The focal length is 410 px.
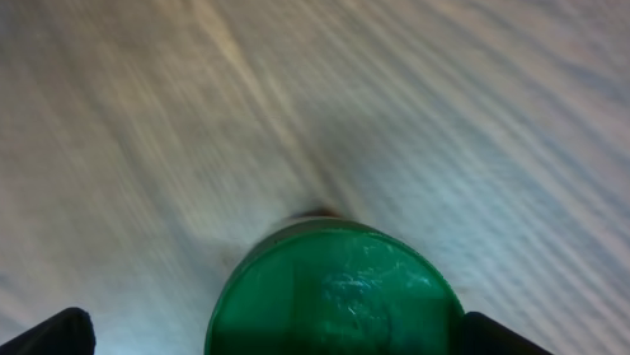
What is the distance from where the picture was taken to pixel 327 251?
0.318ft

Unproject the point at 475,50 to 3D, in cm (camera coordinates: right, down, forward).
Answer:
(7.1, -5.7, 19.0)

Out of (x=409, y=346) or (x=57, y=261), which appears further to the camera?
(x=57, y=261)

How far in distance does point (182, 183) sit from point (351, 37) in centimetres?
10.4

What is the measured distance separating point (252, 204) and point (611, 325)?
160mm

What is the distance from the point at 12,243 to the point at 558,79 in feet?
0.876

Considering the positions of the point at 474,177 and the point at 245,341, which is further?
the point at 474,177

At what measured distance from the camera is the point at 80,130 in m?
0.193

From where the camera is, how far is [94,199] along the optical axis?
19.1 centimetres

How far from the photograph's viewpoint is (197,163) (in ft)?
0.626

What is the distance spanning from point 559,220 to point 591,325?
0.045m

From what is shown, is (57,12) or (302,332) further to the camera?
(57,12)

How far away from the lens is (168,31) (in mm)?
195

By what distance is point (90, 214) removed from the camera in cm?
19.1

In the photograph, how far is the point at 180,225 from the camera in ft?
0.621

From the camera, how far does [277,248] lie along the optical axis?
0.096 m

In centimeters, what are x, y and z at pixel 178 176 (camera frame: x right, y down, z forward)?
(-6.5, -0.1, 19.1)

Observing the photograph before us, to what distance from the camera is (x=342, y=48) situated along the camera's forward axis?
0.192m

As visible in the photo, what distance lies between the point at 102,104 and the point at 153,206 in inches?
2.24

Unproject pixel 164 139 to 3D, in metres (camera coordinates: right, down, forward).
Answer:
(-0.072, -0.018, 0.192)
